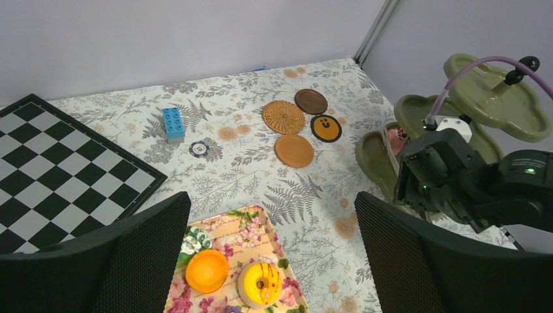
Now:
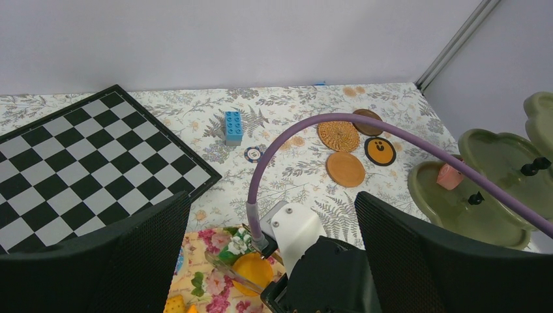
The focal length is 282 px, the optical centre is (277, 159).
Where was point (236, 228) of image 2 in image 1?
[189, 227]
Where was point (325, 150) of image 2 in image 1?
[272, 135]
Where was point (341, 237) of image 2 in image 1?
[297, 217]
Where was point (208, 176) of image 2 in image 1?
[152, 178]
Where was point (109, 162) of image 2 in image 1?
[35, 180]
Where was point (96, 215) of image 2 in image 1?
[27, 240]
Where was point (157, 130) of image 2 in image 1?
[88, 138]
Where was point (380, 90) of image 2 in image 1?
[320, 69]
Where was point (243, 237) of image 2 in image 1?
[196, 235]
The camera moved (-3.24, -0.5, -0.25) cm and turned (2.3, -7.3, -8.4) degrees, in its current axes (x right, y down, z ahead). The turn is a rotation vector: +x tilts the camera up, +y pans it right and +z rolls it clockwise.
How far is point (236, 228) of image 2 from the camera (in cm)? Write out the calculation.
Match in image 1: (189, 227)
Lens distortion: small
With the camera's turn undone = (189, 227) rotated by (-2.3, 7.3, 8.4) degrees = (217, 226)
Shift in x = 217 − 236 = -19 px
Pixels from centre = 217 − 277 = -60 px
Depth = (focal length × move right − pixels from centre × move ahead) / shift = (282 × (-3.24) − (-60) × (-0.25)) / (-19) = (-913.68 − 15) / (-19) = -928.68 / (-19) = 48.9 cm
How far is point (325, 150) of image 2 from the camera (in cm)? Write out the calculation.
Match in image 1: (272, 135)
Lens distortion: small
With the camera's turn undone = (272, 135) rotated by (-2.3, 7.3, 8.4) degrees = (311, 148)
Shift in x = 311 − 325 = -14 px
Pixels from centre = 311 − 277 = 34 px
Depth = (focal length × move right − pixels from centre × move ahead) / shift = (282 × (-3.24) − 34 × (-0.25)) / (-14) = (-913.68 − (-8.5)) / (-14) = -905.18 / (-14) = 64.7 cm
